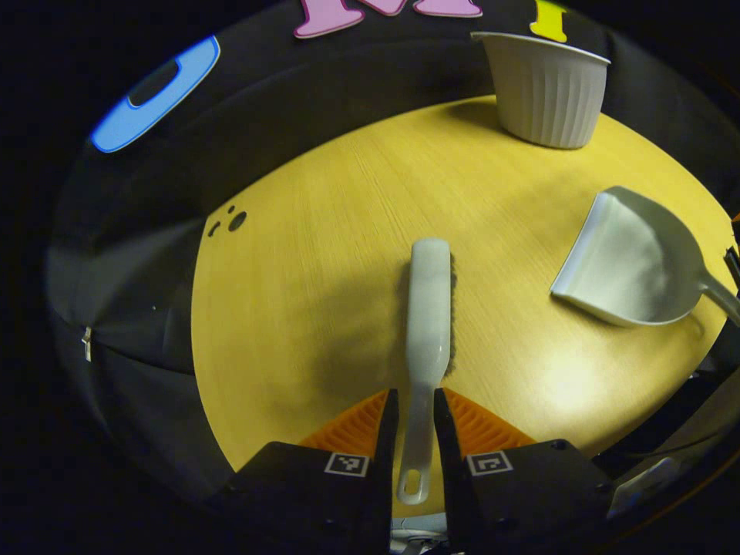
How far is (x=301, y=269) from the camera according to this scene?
1.003 ft

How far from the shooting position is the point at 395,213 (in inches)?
11.47

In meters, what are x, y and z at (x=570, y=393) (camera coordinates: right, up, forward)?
(0.168, -0.116, 0.138)

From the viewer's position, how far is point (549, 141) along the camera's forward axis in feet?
0.811

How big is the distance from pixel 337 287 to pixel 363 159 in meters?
0.262

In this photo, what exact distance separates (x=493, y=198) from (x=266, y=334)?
33.5 cm

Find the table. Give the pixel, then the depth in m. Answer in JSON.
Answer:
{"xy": [301, 308], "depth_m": 0.281}

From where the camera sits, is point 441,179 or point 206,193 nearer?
point 441,179

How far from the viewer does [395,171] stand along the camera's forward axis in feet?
1.093

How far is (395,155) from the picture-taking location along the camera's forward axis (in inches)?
14.02

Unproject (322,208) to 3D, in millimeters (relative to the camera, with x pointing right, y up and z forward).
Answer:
(-73, 115, 350)

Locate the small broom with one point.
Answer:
(428, 308)

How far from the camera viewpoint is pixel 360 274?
0.272 metres

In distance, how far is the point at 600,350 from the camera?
0.461 feet

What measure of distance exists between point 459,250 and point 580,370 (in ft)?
0.597

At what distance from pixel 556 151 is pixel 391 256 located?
324 millimetres

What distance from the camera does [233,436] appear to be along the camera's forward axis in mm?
242

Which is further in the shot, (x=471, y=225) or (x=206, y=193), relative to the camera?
(x=206, y=193)

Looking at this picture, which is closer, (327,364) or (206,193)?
(327,364)
